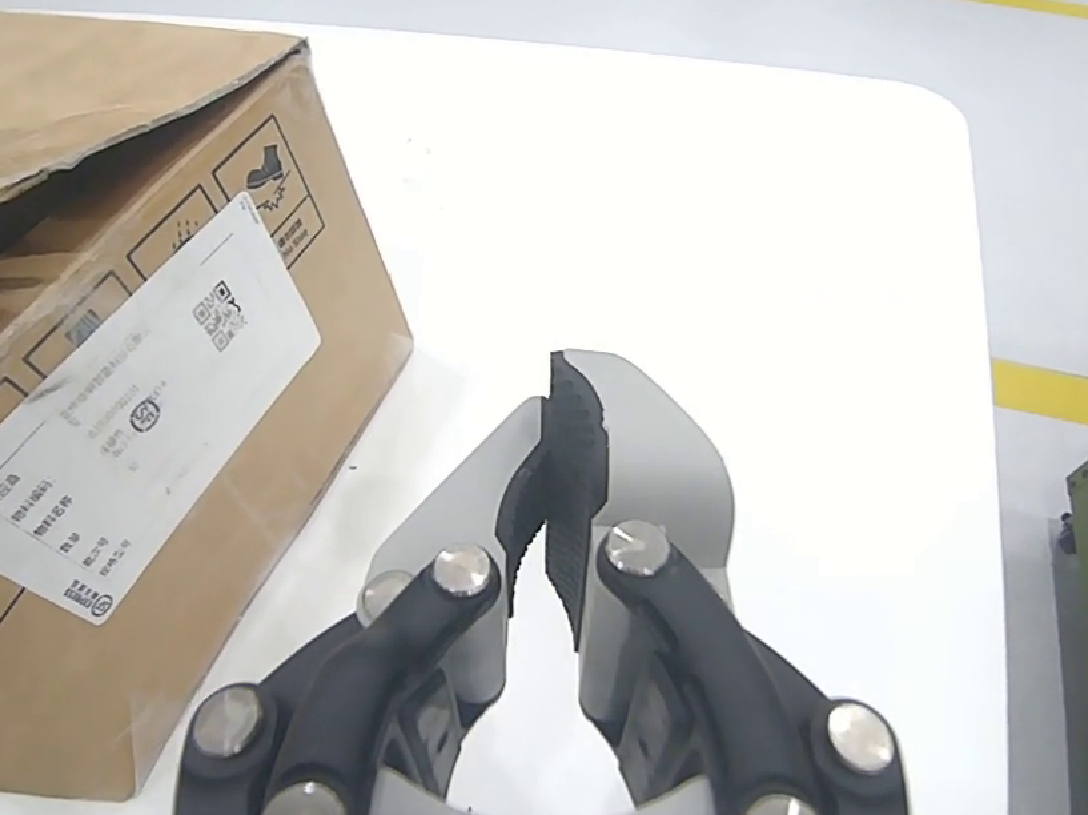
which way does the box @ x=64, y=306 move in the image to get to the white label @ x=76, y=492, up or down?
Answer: Down
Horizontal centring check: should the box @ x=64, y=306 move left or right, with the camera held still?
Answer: Right
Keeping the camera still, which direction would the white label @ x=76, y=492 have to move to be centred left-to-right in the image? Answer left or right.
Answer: Right
